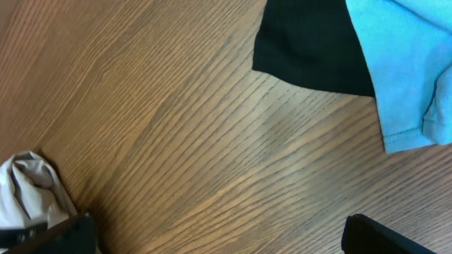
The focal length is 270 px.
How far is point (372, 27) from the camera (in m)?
0.221
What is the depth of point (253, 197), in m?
0.286
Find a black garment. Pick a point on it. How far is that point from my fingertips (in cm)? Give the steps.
Where the fingertips would meet: at (218, 227), depth: about 9.5 cm
Black garment: at (312, 41), depth: about 24.2 cm
Forward = object depth - fingertip depth = 24.2 - 9.5 = 14.7 cm
Right of the fingertips: about 8.5 cm
Down from the fingertips: about -11.6 cm
Straight-line distance = sqrt(forward^2 + right^2 + down^2) = sqrt(14.7^2 + 8.5^2 + (-11.6)^2) = 20.6 cm
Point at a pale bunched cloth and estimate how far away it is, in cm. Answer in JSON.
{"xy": [21, 192], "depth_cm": 36.6}
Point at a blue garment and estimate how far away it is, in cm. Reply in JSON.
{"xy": [418, 58], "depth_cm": 21.2}
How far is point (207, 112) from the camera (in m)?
0.292
